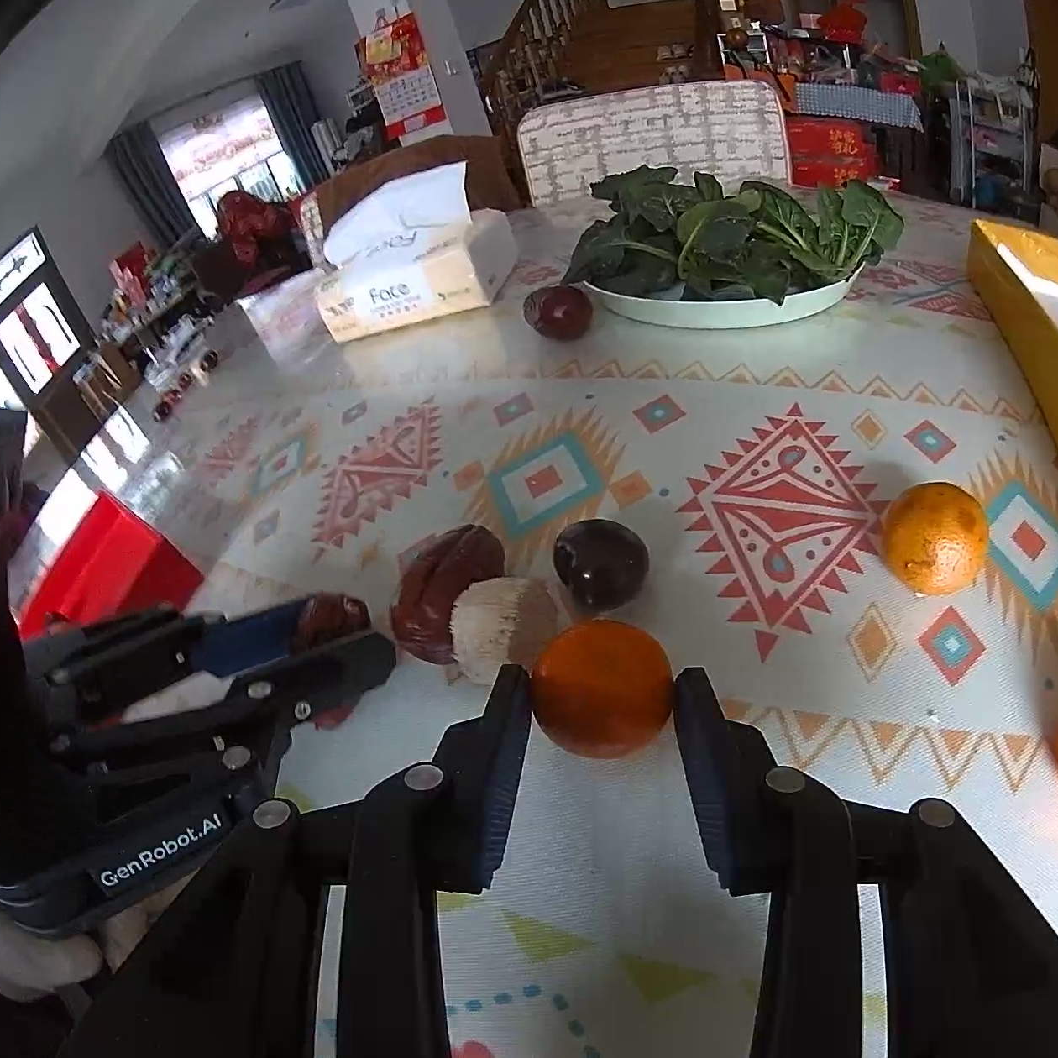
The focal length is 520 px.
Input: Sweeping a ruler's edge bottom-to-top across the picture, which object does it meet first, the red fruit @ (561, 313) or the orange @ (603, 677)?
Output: The orange
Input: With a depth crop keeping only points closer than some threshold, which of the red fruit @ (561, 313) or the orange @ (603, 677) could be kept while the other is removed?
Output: The orange
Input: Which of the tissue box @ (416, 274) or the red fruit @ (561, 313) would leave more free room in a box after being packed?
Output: The red fruit
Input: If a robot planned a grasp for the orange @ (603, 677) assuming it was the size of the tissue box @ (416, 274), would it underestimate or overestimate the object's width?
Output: Overestimate
